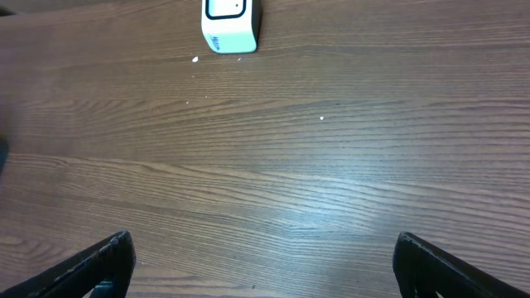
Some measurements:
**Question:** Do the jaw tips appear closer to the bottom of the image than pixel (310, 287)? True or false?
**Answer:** false

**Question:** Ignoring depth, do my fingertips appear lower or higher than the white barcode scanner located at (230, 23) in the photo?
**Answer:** lower

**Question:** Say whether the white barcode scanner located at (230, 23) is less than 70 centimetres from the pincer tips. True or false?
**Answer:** true

